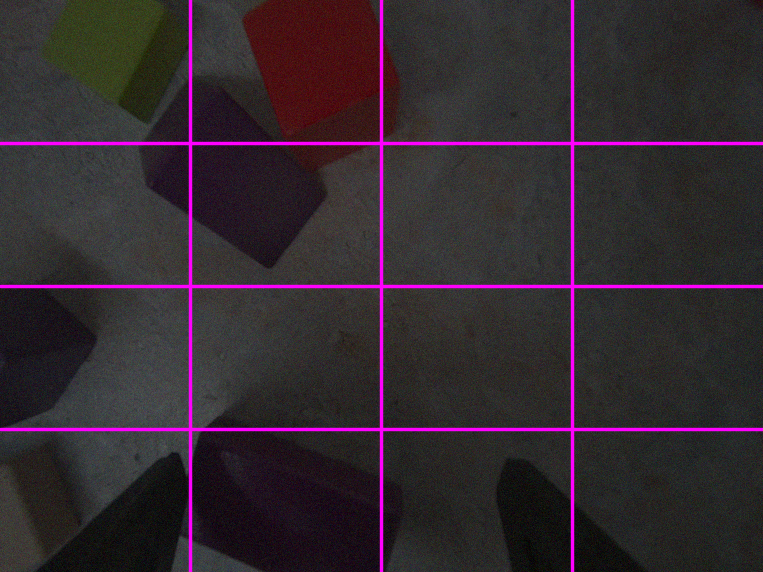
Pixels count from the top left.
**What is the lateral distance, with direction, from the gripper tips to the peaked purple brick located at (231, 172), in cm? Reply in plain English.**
Seen from the wrist camera, the peaked purple brick located at (231, 172) is offset from the fingertips by 3.0 cm to the left.

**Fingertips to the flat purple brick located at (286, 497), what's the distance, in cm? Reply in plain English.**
Measured from the fingertips, the flat purple brick located at (286, 497) is 1.6 cm away.

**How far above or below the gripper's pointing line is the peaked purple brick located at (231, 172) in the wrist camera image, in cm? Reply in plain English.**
The up/down move of the end effector in its own frame that lines it up with the peaked purple brick located at (231, 172) is 6.5 cm up.

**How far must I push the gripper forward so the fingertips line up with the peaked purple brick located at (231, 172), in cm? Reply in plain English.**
Along the tool axis, the peaked purple brick located at (231, 172) sits beyond the tool tip by 3.3 cm.

